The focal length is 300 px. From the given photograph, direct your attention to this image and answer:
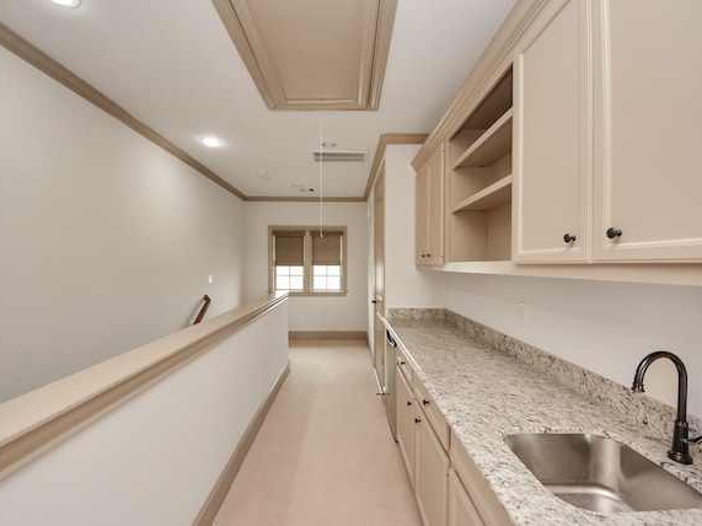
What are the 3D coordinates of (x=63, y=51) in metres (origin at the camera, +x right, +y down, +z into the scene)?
(-1.77, -1.30, 1.80)

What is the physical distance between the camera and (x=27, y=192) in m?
1.77

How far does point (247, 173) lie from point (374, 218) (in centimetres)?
192

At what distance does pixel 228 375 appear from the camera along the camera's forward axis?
6.58 feet

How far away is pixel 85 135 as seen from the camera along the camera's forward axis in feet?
7.08

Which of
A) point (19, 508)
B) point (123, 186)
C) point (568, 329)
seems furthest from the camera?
point (123, 186)

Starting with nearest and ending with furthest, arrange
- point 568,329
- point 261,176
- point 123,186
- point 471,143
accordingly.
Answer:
point 568,329 → point 471,143 → point 123,186 → point 261,176

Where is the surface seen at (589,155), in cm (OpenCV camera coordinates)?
(69, -31, 87)

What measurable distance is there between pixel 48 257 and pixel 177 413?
1458 millimetres

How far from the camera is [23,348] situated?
172 centimetres

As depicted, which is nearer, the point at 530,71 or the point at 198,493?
the point at 530,71

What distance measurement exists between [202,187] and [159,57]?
232cm

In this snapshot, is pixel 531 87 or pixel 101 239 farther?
pixel 101 239

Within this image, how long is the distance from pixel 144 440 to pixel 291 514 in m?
1.15

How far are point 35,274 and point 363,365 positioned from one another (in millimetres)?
3639

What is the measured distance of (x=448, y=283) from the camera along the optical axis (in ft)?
9.34

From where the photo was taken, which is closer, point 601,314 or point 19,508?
point 19,508

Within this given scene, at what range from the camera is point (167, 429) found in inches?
51.2

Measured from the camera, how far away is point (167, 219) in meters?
3.23

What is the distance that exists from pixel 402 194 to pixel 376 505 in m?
2.47

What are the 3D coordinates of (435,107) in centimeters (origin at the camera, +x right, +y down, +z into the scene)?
(69, -127, 243)

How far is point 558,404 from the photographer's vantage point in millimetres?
1211

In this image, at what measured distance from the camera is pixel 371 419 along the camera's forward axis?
9.41 feet
